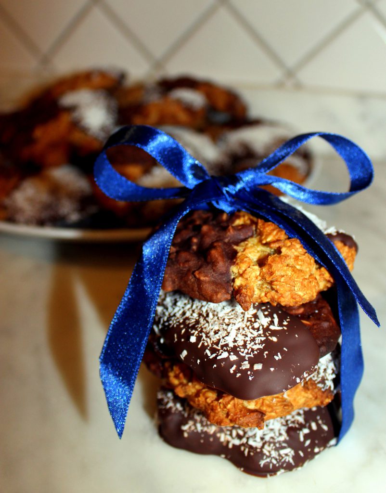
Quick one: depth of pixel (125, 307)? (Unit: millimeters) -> 293 mm.
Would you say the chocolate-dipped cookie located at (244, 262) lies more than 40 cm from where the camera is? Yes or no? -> No.
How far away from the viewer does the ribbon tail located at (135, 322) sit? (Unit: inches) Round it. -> 11 in.
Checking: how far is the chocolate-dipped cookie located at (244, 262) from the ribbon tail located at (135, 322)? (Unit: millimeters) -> 46 mm.
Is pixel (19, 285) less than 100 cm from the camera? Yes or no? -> Yes.
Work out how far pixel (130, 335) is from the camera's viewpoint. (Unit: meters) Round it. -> 0.29 m.
